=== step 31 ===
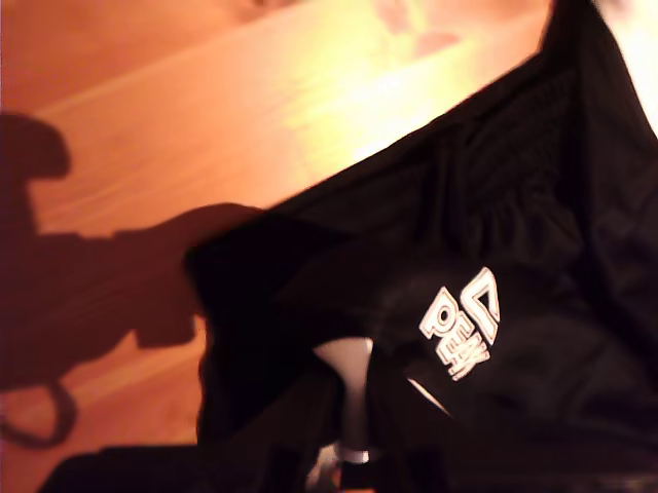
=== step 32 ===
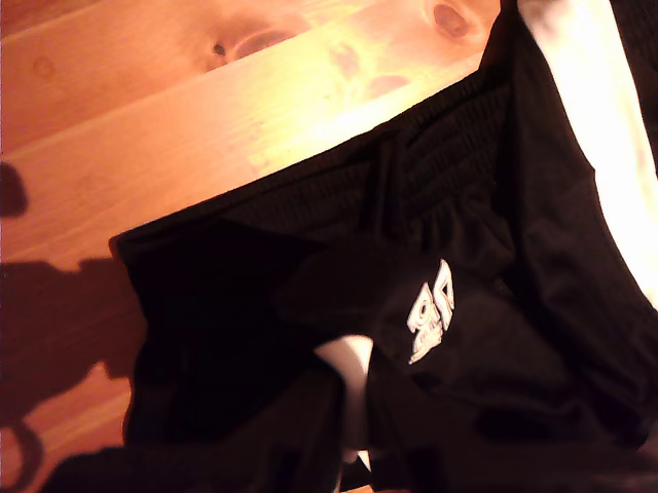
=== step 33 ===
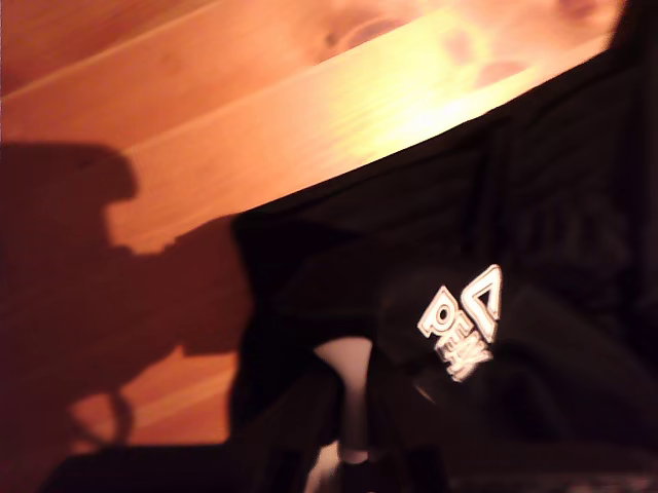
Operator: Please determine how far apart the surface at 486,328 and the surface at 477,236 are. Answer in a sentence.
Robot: The surface at 486,328 and the surface at 477,236 are 2.2 inches apart.
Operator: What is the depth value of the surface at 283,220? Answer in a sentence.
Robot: Looking through the camera, the surface at 283,220 is about 10.3 inches away.
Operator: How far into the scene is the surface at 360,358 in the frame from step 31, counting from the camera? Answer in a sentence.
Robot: Relative to the camera, the surface at 360,358 in the frame from step 31 sits at a depth of 4.4 inches.
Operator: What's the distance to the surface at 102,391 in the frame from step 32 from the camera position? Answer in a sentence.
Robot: The surface at 102,391 in the frame from step 32 lies at roughly 10.2 inches from the camera.
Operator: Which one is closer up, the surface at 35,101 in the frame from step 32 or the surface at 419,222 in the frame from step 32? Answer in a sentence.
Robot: Of the surface at 35,101 in the frame from step 32 and the surface at 419,222 in the frame from step 32, the one in front from the camera's view is the surface at 35,101 in the frame from step 32.
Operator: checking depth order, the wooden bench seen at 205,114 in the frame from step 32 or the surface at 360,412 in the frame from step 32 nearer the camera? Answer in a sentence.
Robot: In the depth comparison of the wooden bench seen at 205,114 in the frame from step 32 and the surface at 360,412 in the frame from step 32, the closer one is the surface at 360,412 in the frame from step 32.
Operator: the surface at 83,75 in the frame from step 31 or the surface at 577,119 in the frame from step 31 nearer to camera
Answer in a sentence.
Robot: The nearer to the camera, of the surface at 83,75 in the frame from step 31 and the surface at 577,119 in the frame from step 31, is the surface at 83,75 in the frame from step 31.
